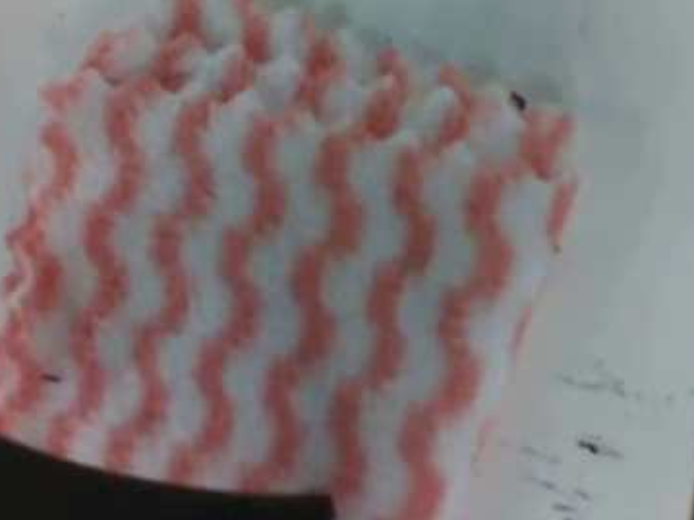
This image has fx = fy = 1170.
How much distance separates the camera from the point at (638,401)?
21.4 cm
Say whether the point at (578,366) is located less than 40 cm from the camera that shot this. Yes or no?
yes
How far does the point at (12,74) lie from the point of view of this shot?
24.5 cm
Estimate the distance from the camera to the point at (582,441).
21.7 cm
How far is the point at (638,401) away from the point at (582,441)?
1.3 cm
